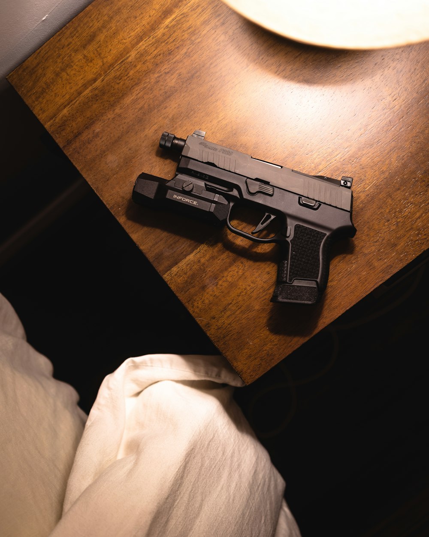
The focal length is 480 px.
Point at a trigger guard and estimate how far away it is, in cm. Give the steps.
Position in the image: (249, 234)
Opposite edges: (226, 221), (282, 241)
Apparent size = sqrt((282 - 226)**2 + (241 - 221)**2) = 59 px
True size ~ 5.7 cm
Depth = focal length * true size / apparent size = 480 * 5.7 / 59 = 46.4 cm
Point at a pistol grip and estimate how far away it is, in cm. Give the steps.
Position in the image: (303, 266)
Opposite edges: (293, 302), (312, 228)
Apparent size = sqrt((312 - 293)**2 + (302 - 228)**2) = 76 px
True size ~ 7.3 cm
Depth = focal length * true size / apparent size = 480 * 7.3 / 76 = 46.1 cm
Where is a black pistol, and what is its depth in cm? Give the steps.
Position in the image: (264, 193)
Opposite edges: (160, 145), (351, 236)
Apparent size = sqrt((351 - 160)**2 + (236 - 145)**2) = 212 px
True size ~ 20.6 cm
Depth = focal length * true size / apparent size = 480 * 20.6 / 212 = 46.6 cm
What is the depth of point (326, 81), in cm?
49.0
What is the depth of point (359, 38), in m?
0.43
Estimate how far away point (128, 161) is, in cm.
48.3
